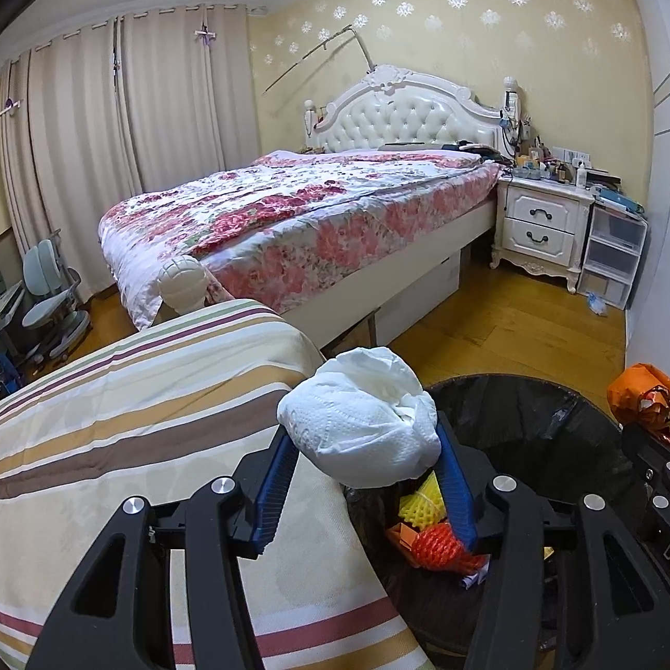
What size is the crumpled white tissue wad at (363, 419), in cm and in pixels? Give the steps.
True span: about 4.9 cm
Edges: (320, 366), (412, 479)
Span in pixels = sqrt((412 - 320)^2 + (479 - 366)^2) = 146 px
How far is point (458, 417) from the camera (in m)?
0.311
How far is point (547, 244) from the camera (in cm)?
142.4
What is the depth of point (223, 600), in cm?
4.0
